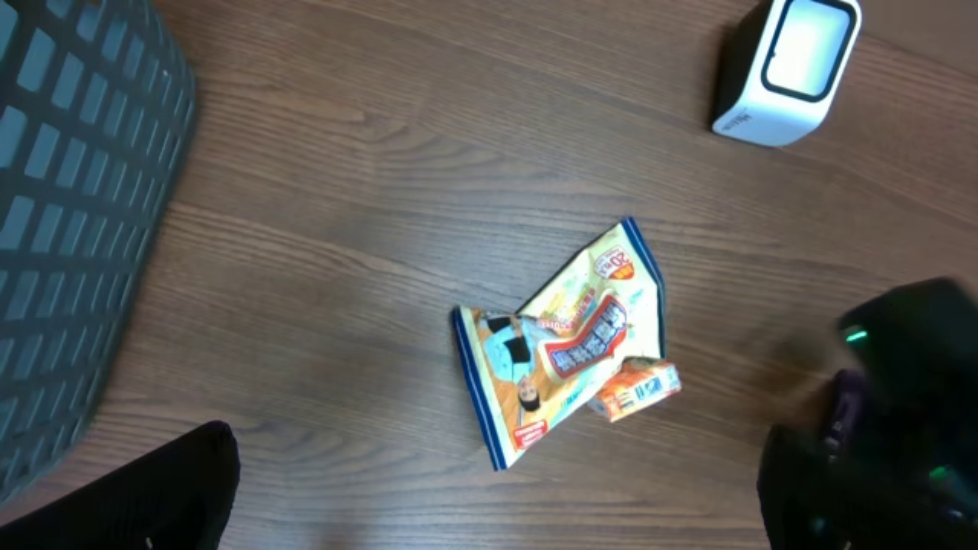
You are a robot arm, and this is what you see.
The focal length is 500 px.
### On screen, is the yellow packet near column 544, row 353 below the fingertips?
no

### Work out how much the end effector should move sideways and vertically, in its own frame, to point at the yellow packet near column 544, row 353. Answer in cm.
right: 4.5 cm; down: 17.2 cm

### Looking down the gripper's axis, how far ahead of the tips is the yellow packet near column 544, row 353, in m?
about 0.278 m

